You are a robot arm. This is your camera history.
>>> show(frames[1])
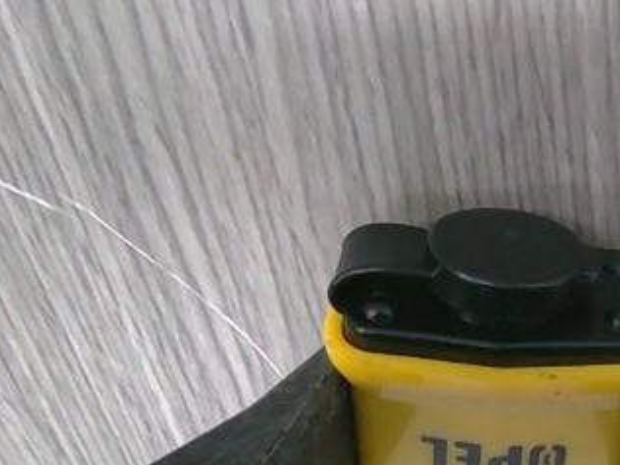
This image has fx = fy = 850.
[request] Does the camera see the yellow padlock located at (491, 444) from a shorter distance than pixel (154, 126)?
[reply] Yes.
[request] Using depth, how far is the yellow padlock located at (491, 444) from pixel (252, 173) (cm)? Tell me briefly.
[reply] Roughly 5.8 cm.
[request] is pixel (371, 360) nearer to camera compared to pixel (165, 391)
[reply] Yes.
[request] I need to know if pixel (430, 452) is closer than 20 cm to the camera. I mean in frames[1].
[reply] Yes.
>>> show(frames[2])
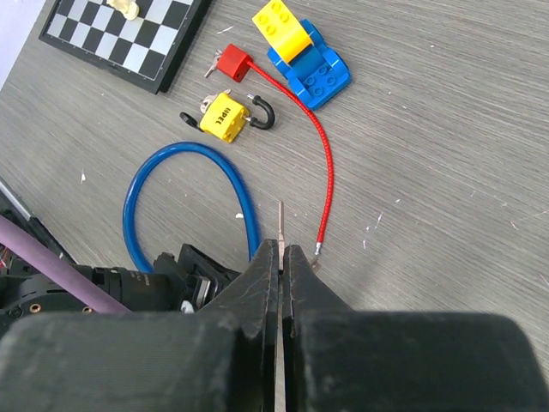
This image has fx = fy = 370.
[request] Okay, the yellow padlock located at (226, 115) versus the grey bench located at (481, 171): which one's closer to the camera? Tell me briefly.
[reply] The grey bench, it seems.
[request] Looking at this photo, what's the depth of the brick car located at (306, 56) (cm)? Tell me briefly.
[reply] 36.8 cm or so.
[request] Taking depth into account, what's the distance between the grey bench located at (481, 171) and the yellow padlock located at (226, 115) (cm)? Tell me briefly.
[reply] Best guess: 26.4 cm.
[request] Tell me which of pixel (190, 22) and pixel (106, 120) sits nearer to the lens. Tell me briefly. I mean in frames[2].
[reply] Pixel (190, 22).
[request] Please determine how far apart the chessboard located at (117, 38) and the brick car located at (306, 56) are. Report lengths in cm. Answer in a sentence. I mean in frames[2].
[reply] I'd say 31.8 cm.
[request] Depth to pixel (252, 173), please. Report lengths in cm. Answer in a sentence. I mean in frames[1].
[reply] Its depth is about 14.4 cm.
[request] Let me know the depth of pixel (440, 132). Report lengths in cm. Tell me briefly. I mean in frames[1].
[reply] Close to 13.1 cm.
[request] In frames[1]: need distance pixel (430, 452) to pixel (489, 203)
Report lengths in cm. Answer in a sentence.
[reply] My estimate is 4.0 cm.
